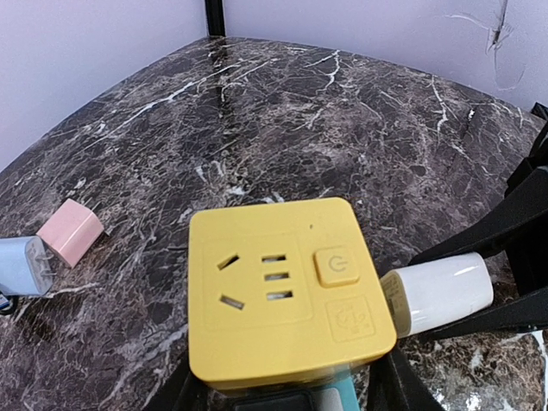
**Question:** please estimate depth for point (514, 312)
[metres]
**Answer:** 0.088

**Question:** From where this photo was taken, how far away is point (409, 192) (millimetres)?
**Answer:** 237

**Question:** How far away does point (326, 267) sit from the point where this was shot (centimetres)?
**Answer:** 8.7

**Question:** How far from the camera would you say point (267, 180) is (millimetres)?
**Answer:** 248

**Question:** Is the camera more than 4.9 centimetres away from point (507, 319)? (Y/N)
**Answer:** Y

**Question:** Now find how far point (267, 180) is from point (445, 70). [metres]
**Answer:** 0.466

